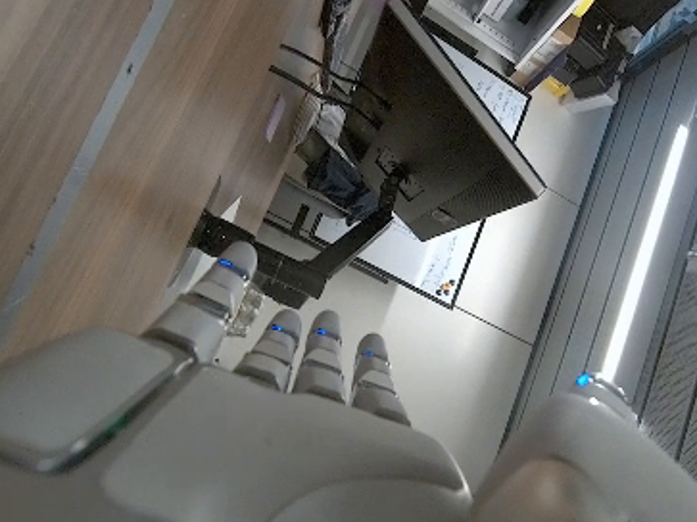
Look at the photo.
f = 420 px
pixel 513,348 range from camera:
2.32 m.
pixel 383,125 range from camera:
0.91 m.
line length pixel 578,323 to pixel 578,313:
0.06 m.
sensor-to-pixel 335,284 distance:
2.20 m.
less depth (pixel 578,313 vs pixel 200,56):
Pixel 200,56.
